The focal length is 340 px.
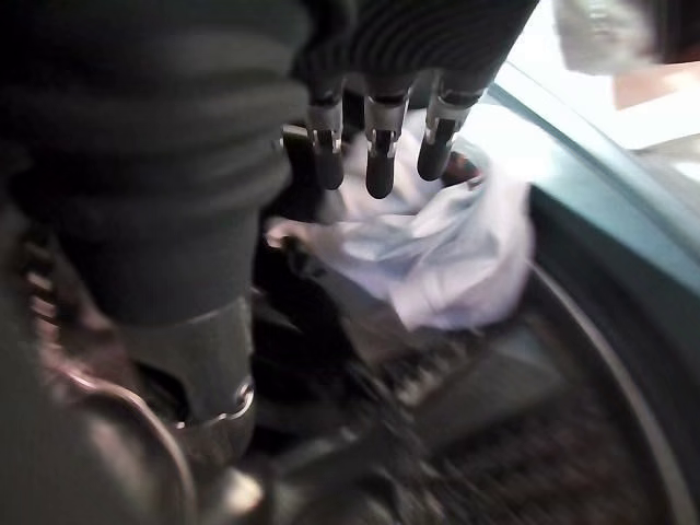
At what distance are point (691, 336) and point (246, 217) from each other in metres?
0.186

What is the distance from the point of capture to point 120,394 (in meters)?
0.111

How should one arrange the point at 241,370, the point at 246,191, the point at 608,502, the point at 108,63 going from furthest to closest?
the point at 608,502 > the point at 241,370 > the point at 246,191 > the point at 108,63

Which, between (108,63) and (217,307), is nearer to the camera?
(108,63)

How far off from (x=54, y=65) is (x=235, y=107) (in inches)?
0.83

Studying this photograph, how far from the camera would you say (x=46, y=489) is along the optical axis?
73mm

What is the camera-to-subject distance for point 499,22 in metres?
0.060

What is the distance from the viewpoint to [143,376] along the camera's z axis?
0.310 ft

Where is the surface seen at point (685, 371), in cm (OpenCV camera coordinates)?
(14.7, 3.8, 14.2)

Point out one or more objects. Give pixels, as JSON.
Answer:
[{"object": "clothes", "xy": [438, 257]}, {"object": "drum", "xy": [613, 436]}, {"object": "dark garment", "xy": [302, 318]}]

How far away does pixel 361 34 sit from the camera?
0.195 ft

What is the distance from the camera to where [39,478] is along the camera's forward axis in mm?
72

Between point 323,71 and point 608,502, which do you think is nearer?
point 323,71

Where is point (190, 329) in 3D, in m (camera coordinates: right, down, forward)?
(-0.033, 0.012, 0.079)

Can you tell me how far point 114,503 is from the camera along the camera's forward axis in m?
0.092

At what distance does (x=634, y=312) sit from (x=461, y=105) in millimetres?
130

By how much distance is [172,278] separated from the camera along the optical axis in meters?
0.066
